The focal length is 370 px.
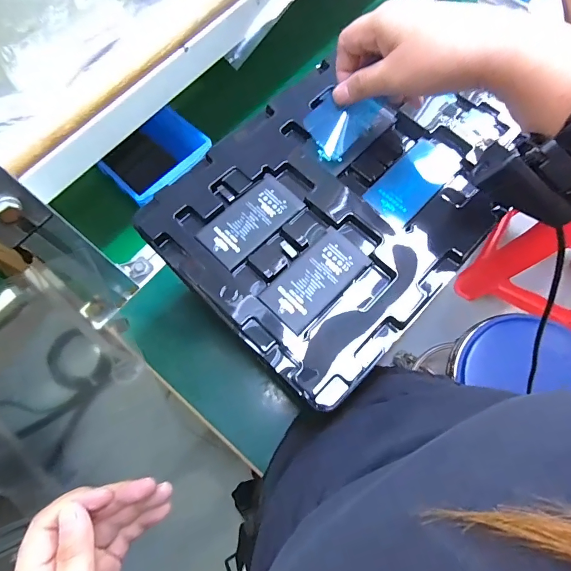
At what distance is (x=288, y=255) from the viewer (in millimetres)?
301

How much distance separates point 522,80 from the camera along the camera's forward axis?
0.225 m

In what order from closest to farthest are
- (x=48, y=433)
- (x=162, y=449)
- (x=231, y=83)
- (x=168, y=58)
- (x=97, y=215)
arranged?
(x=168, y=58) < (x=97, y=215) < (x=231, y=83) < (x=48, y=433) < (x=162, y=449)

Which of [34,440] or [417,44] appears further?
[34,440]

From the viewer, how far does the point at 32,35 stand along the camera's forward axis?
30.0 cm

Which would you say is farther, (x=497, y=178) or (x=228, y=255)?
(x=228, y=255)

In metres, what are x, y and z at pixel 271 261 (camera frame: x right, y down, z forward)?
(-0.011, -0.019, 0.298)

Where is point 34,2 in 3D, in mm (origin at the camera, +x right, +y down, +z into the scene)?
(-200, -226, 298)

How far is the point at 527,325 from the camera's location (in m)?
0.851

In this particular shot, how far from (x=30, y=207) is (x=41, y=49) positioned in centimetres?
14.6

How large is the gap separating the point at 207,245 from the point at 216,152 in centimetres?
8.8

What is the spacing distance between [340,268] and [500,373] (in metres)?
0.677

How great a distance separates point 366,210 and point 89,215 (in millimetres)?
641

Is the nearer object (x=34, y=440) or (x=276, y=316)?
(x=276, y=316)

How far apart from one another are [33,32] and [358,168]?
286 mm

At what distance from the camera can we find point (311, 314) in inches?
11.20

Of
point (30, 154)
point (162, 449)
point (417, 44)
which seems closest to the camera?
point (417, 44)

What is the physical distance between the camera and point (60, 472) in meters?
1.082

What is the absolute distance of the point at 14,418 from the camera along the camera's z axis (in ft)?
3.628

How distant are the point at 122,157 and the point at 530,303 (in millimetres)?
1240

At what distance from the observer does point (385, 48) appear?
0.261 m

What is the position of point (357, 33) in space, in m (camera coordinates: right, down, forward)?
(0.051, -0.181, 0.268)

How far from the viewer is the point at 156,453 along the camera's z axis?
47.61 inches
